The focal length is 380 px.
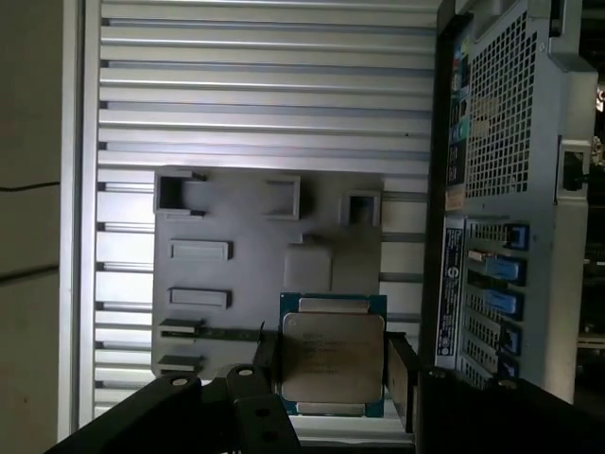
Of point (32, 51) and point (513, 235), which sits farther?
point (32, 51)

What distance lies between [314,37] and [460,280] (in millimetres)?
268

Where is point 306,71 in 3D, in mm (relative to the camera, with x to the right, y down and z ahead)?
(3, -154, 359)

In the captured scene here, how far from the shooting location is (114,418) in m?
0.087

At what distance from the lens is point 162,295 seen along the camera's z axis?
0.361 metres

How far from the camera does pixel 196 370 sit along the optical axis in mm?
357

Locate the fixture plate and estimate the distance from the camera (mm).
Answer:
(248, 213), 358 mm

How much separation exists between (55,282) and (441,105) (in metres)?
1.308

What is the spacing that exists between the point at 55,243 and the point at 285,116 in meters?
1.159

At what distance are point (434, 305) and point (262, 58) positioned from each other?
0.940ft

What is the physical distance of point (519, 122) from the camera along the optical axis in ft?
0.741

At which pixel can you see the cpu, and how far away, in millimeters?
(331, 355), 155 millimeters

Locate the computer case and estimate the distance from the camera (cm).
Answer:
[515,170], 23.1 cm

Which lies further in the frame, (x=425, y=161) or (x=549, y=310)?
(x=425, y=161)

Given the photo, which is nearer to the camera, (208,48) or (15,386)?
(208,48)

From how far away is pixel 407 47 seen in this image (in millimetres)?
355

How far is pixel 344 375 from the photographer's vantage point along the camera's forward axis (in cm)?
15.5

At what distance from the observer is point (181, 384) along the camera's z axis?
105 mm

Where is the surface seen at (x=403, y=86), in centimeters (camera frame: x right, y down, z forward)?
(9.6, -13.9, 35.7)

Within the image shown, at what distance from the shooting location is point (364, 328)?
0.155 metres
